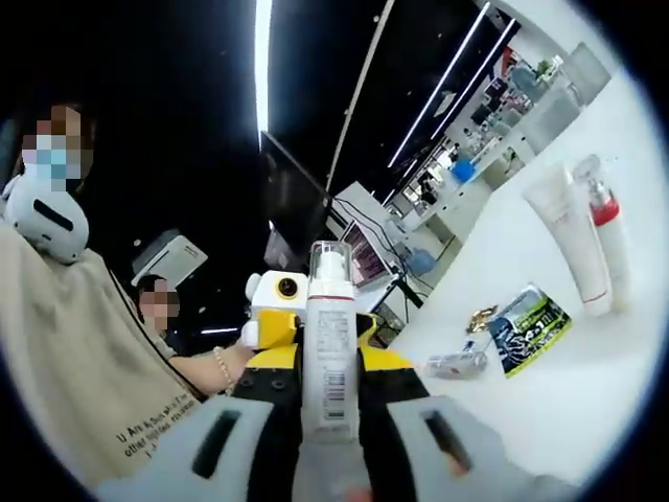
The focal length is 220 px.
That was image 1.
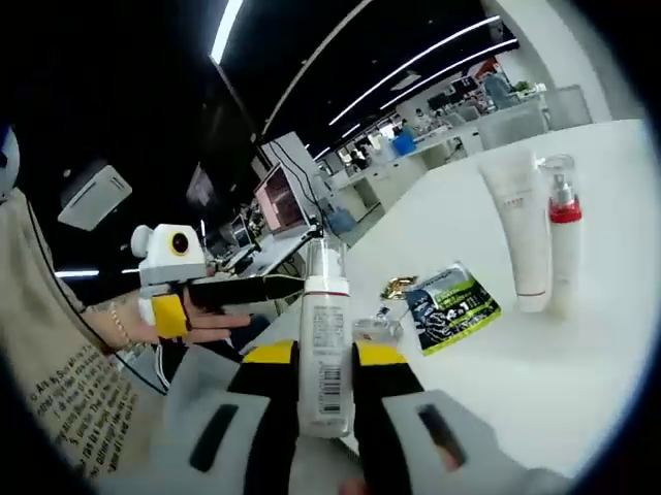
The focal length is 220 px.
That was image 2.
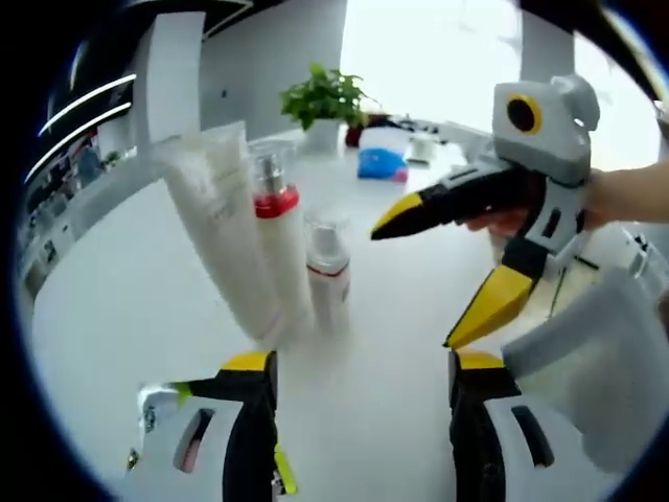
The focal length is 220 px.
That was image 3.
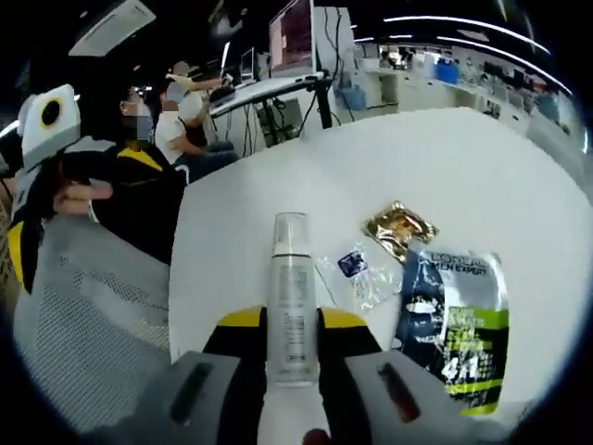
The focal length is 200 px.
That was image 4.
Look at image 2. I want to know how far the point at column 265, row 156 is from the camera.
Relative to the camera, the point at column 265, row 156 sits at a depth of 0.78m.

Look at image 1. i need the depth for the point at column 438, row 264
The photo places the point at column 438, row 264 at a depth of 3.34m.

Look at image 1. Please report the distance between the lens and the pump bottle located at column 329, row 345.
The depth at the pump bottle located at column 329, row 345 is 0.10m.

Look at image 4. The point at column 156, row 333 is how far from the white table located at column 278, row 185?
The vector from the white table located at column 278, row 185 to the point at column 156, row 333 has a length of 0.26m.

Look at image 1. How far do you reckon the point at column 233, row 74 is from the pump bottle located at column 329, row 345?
A string stretched from the point at column 233, row 74 to the pump bottle located at column 329, row 345 would measure 2.20m.

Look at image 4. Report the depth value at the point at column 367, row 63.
The distance from the camera to the point at column 367, row 63 comes out to 2.34m.

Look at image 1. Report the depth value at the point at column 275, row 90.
The point at column 275, row 90 is at a depth of 1.83m.

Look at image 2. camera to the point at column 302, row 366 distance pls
Seen from the camera, the point at column 302, row 366 lies at a depth of 0.10m.

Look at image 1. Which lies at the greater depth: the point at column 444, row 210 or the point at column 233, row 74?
Of the point at column 444, row 210 and the point at column 233, row 74, the one sitting further away is the point at column 444, row 210.

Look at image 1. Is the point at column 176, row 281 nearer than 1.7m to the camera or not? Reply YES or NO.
NO.

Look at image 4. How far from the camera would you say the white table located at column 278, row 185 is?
From the lens, the white table located at column 278, row 185 is about 0.29m away.

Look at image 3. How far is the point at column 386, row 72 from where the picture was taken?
Seen from the camera, the point at column 386, row 72 lies at a depth of 1.56m.

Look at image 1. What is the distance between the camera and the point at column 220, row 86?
The depth of the point at column 220, row 86 is 1.35m.

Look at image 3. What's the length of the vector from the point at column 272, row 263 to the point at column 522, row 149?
Taking depth into account, the point at column 272, row 263 and the point at column 522, row 149 are 0.21m apart.

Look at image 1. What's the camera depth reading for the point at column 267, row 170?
In camera coordinates, the point at column 267, row 170 has a depth of 0.79m.

